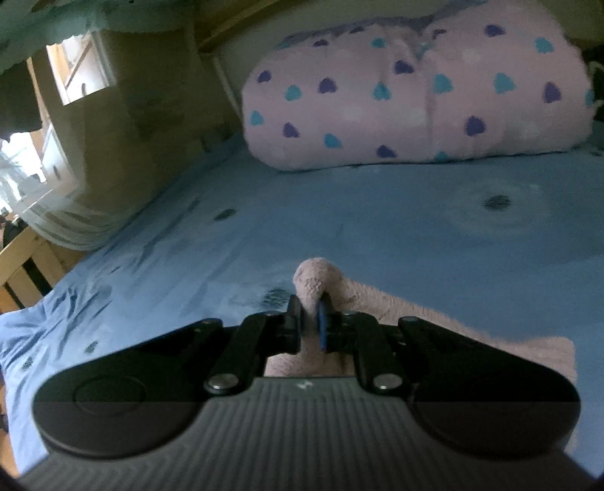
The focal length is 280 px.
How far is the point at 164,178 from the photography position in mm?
1004

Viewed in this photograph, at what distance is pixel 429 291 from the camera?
277mm

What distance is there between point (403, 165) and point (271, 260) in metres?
0.341

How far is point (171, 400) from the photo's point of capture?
0.046 meters

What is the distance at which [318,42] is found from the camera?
59.3 cm

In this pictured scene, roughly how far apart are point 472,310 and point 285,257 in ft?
0.917

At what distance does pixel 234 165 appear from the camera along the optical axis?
1071mm

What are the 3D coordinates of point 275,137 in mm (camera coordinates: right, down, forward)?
(-80, -244, 670)

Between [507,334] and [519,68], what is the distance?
462 mm

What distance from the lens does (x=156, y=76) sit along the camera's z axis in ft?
2.967

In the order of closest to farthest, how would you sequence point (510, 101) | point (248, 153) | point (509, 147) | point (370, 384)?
point (370, 384) < point (510, 101) < point (509, 147) < point (248, 153)

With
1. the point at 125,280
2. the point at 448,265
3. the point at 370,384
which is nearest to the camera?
the point at 370,384

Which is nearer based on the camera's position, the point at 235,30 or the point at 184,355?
the point at 184,355

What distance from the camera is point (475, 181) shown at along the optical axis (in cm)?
43.2

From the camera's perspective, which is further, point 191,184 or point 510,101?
point 191,184

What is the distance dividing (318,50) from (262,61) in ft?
0.583

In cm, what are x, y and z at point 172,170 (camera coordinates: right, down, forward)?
(-55.2, -26.3, 104.1)

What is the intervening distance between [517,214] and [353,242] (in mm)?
255

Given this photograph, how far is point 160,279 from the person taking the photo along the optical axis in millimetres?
512

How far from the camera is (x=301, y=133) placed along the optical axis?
62.9cm

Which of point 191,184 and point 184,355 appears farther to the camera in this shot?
point 191,184

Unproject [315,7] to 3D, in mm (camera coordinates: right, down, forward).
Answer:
(34, -933, 871)

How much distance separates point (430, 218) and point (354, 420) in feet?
1.281
